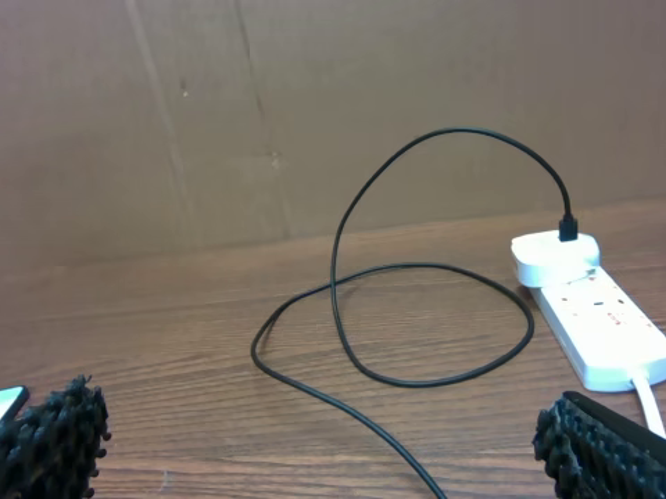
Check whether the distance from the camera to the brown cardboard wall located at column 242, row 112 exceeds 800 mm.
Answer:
No.
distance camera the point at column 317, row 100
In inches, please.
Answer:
Estimated at 22.8 in.
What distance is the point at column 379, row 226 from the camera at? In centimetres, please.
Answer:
I'd estimate 63.9 cm.
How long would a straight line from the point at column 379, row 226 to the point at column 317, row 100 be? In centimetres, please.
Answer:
19.1 cm
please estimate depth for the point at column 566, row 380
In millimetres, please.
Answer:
The depth is 329 mm.
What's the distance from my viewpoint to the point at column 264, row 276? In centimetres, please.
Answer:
56.7 cm, roughly.
